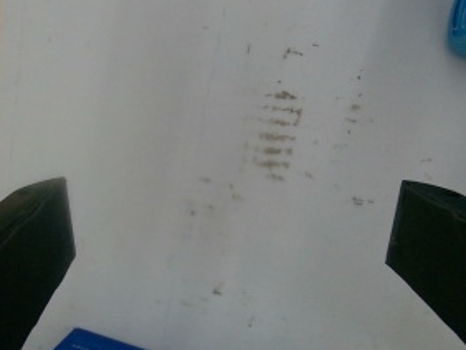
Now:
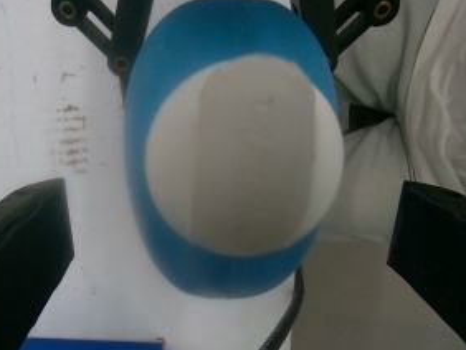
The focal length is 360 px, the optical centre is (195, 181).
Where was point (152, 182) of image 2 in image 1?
moved
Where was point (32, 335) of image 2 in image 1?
out of view
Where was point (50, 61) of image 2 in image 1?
[274, 31]
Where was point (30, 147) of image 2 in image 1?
[219, 134]
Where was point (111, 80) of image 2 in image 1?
[349, 69]
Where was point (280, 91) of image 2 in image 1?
moved
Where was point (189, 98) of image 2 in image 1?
moved
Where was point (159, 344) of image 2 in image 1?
out of view
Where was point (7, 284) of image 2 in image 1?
on the gripper
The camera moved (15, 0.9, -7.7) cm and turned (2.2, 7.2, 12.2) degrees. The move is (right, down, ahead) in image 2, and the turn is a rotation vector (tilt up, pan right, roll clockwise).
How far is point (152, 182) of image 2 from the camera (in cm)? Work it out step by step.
In image 1: it moved, so can't triangulate
Estimated depth ≈ 6.8 cm
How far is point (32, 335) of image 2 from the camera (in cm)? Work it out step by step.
In image 1: out of view, so can't triangulate
Estimated depth ≈ 41.1 cm
